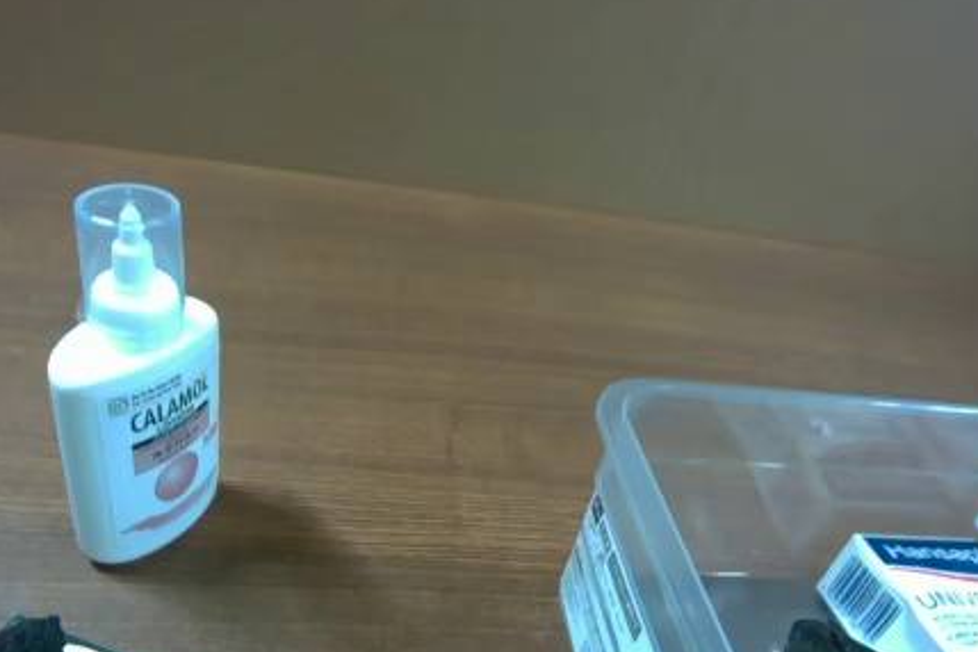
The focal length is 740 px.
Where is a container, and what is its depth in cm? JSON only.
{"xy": [748, 473], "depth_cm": 28.7}
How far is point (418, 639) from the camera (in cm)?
27.6
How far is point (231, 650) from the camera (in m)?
0.261
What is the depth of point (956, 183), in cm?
61.1
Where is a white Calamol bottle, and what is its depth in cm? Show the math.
Location: (135, 361)
Opposite edges: (51, 382), (219, 382)
Apparent size = 219 - 51 = 168 px
Physical size ≈ 5.7 cm
Distance from the camera = focal length × physical size / apparent size = 740 × 5.7 / 168 = 25.1 cm
